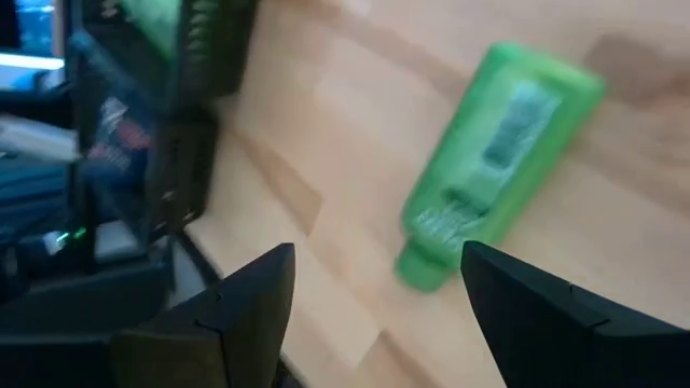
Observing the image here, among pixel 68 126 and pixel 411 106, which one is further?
pixel 68 126

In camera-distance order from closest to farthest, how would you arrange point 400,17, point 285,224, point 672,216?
1. point 672,216
2. point 400,17
3. point 285,224

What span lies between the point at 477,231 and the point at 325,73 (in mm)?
117

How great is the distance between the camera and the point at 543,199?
0.133 m

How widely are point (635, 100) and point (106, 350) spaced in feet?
0.479

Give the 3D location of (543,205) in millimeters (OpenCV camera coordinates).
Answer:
(73, 4, 133)

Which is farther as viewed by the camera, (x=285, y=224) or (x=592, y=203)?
(x=285, y=224)

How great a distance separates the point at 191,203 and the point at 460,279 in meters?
0.214

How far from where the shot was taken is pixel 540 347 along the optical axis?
2.73 inches

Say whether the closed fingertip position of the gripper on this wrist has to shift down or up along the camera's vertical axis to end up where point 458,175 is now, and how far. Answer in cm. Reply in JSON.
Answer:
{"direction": "up", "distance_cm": 2.5}

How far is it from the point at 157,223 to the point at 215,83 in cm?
11.6

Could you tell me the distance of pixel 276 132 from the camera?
0.728 feet

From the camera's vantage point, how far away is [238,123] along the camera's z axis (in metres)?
0.246

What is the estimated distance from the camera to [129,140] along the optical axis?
24.3cm

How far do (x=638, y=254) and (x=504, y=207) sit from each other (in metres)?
0.047

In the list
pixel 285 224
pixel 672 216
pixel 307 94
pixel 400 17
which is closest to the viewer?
pixel 672 216

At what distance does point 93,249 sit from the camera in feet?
1.753

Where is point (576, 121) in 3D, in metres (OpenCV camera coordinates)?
(0.069, -0.023, 0.107)

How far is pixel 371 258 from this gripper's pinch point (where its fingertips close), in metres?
0.084

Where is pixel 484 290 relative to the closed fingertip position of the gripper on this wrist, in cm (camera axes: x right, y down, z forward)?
(2.4, 0.7, -1.8)

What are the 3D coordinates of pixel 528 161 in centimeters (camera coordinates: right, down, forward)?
(5.7, -1.1, 11.3)

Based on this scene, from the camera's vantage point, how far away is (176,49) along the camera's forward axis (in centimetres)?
18.1

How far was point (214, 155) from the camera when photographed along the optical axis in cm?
27.1

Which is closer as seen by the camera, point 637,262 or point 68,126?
point 637,262

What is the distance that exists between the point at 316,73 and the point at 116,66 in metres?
0.142

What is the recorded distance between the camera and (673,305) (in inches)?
4.50

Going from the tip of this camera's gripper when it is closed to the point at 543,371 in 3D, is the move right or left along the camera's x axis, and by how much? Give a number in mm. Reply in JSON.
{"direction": "right", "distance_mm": 28}
